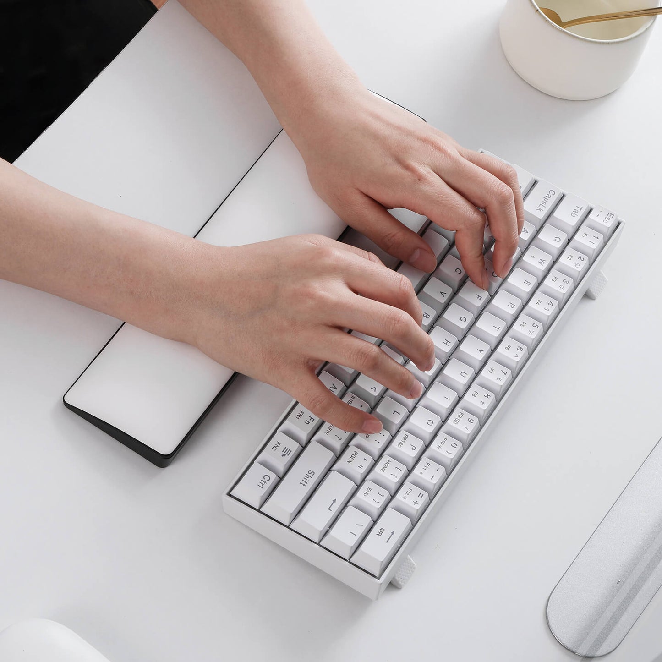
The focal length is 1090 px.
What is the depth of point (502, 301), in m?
0.672
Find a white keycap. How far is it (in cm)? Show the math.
Location: (298, 483)
Endpoints: (273, 517), (324, 448)
Apparent size = sqrt((324 - 273)^2 + (517 - 448)^2) = 86 px
Physical size: about 4.9 cm
Depth = focal length * physical size / apparent size = 1090 * 4.9 / 86 = 62.1 cm
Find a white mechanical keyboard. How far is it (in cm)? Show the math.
Location: (452, 410)
Endpoints: (290, 549), (591, 205)
Apparent size = sqrt((591 - 290)^2 + (549 - 205)^2) = 457 px
Physical size: about 26.8 cm
Depth = focal length * physical size / apparent size = 1090 * 26.8 / 457 = 63.9 cm
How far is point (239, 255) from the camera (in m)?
0.661
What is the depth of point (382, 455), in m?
0.633
